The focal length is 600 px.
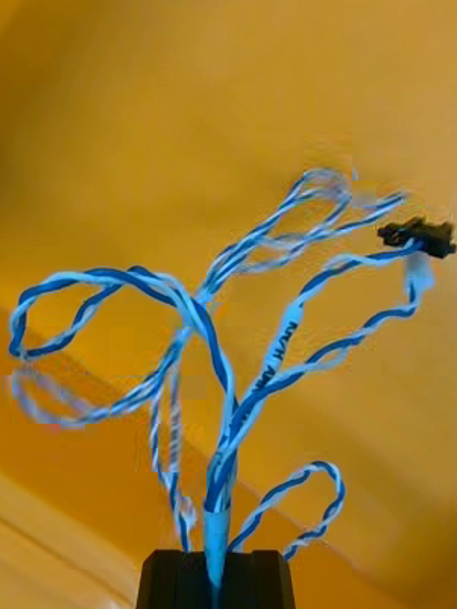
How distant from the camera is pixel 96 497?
0.668ft

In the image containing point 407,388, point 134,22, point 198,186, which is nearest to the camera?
point 134,22

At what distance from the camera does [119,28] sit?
0.188m

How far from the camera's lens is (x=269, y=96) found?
195 mm

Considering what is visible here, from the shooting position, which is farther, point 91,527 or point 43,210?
point 43,210

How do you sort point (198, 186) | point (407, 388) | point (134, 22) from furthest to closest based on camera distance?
point (407, 388)
point (198, 186)
point (134, 22)

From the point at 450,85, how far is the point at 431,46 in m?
0.014

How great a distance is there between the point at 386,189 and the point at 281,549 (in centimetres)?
15.3

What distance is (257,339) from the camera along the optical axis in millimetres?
233

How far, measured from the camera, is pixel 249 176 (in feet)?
0.677

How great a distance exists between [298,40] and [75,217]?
0.322 feet

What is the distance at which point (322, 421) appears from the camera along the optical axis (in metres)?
0.247

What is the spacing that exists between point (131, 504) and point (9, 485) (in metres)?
0.045

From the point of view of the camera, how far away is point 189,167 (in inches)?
8.12

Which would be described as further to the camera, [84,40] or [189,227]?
[189,227]

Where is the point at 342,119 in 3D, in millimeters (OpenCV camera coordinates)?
(38, -62, 197)

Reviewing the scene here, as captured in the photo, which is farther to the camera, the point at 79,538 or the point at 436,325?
the point at 436,325

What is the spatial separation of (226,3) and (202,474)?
177 mm

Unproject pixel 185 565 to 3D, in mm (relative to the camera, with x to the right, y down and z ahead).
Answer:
(-7, 43, 101)

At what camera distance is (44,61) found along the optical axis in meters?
0.194

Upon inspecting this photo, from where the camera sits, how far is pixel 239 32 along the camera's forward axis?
0.188m

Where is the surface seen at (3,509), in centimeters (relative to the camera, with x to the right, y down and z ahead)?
(-7.1, 6.4, 18.9)

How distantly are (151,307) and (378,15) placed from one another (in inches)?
5.02
